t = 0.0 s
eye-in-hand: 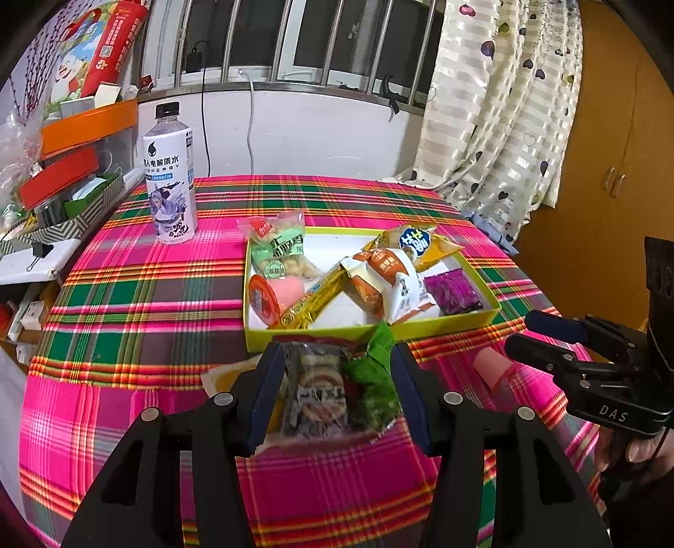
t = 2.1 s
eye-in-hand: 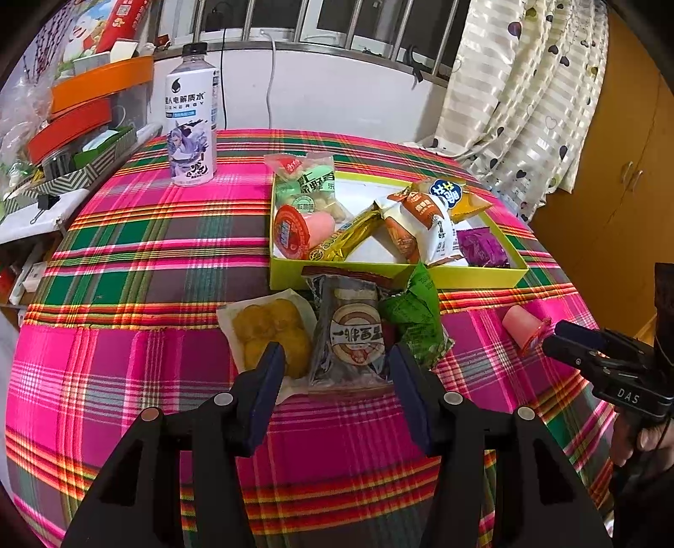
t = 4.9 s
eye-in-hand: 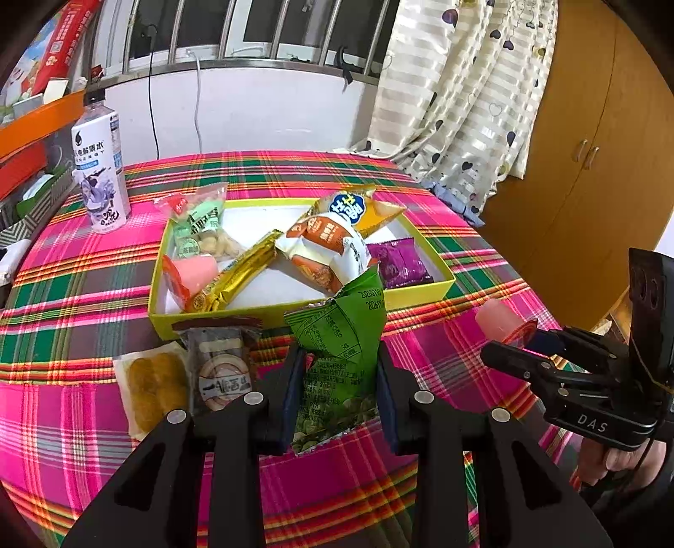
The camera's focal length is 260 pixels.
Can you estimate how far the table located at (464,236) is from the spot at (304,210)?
About 279 millimetres

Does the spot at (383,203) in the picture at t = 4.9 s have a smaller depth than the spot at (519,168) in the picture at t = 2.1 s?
Yep

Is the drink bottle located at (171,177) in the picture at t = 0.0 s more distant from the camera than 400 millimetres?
Nope

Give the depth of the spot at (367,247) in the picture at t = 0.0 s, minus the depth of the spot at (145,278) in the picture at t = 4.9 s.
116 millimetres

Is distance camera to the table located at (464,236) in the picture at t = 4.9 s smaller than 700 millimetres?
Yep

